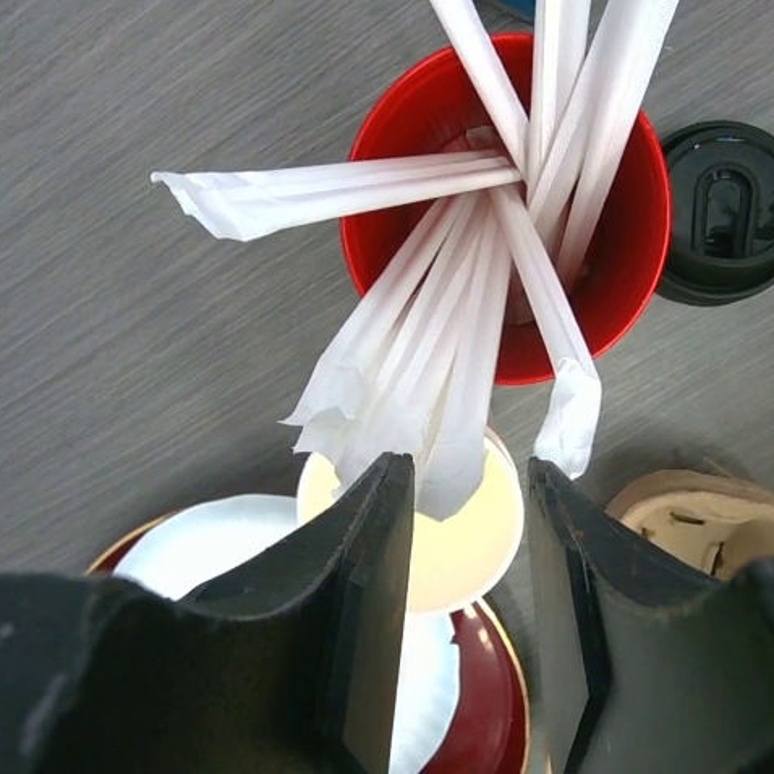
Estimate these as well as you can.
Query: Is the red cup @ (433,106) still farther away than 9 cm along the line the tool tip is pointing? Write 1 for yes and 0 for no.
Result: 1
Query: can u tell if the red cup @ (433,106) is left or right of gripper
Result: left
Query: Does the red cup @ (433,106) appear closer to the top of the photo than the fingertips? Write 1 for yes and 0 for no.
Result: 1
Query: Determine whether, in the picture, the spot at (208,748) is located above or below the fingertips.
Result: below
